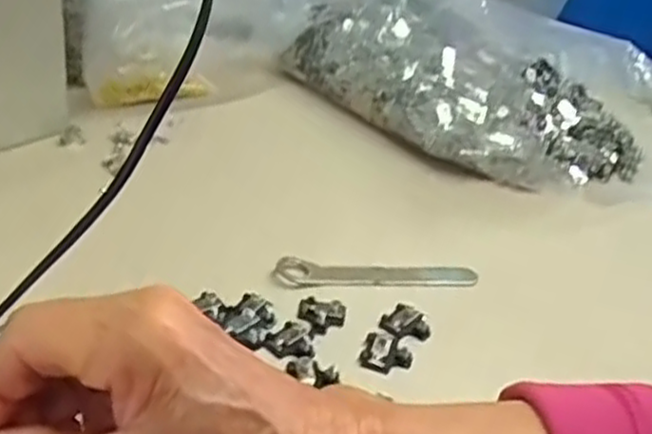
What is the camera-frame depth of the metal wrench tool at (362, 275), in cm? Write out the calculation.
Edge pixels: (272, 270), (475, 272)
Real size across the view ~ 11.6 cm
Size in pixels = sqrt((475 - 272)**2 + (272 - 270)**2) = 203 px
Focal length ~ 760 px
Distance from the camera = focal length * real size / size in pixels = 760 * 11.6 / 203 = 43.4 cm
